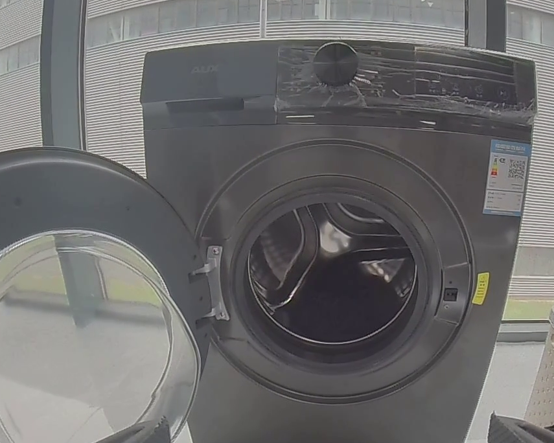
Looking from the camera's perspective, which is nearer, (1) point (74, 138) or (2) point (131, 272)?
(2) point (131, 272)

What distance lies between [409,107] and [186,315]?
43.1cm

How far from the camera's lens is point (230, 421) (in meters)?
0.61

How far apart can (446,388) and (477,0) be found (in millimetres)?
1075

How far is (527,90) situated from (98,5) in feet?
4.77

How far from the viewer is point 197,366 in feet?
1.25

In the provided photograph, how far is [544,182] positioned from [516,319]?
553mm

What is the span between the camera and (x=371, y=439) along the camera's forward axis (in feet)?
1.85

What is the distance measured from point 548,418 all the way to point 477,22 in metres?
1.12

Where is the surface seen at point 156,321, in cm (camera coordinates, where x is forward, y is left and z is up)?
(40.1, 15.2, -12.2)

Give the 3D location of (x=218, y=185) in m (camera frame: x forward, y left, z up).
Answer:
(0.509, 0.088, 0.054)

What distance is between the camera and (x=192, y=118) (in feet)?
1.61

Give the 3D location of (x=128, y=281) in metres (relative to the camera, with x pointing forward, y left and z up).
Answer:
(0.375, 0.173, -0.067)

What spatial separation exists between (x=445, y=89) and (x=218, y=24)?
0.93 m

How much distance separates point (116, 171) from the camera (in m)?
0.38

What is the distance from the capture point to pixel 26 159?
298 millimetres

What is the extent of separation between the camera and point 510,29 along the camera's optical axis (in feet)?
2.88

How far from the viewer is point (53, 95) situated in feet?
3.62

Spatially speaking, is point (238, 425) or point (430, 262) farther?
point (238, 425)

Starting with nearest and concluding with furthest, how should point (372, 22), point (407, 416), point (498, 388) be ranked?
point (407, 416) → point (498, 388) → point (372, 22)

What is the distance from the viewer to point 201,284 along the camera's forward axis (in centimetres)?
50.3

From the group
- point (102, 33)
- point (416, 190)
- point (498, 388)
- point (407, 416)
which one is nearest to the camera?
point (416, 190)

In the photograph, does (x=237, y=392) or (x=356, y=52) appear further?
(x=237, y=392)
